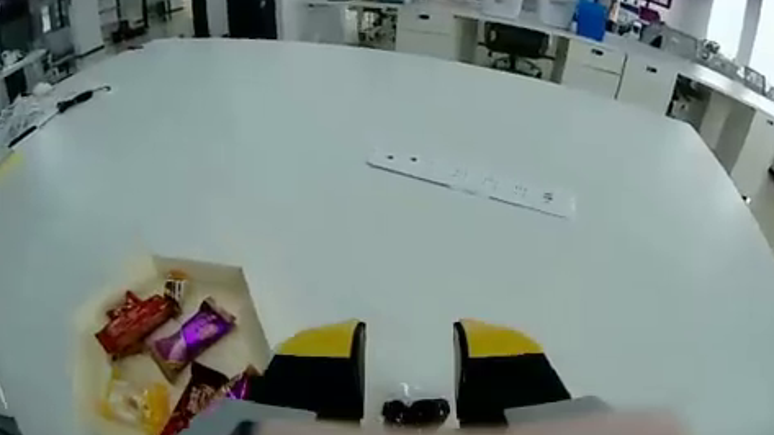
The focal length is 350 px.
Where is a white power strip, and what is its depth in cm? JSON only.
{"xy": [480, 182], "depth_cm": 46.8}
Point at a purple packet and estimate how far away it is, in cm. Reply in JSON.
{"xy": [174, 350], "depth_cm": 20.1}
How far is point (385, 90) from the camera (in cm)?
74.4
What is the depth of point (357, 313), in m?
0.287
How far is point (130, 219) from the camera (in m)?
0.344
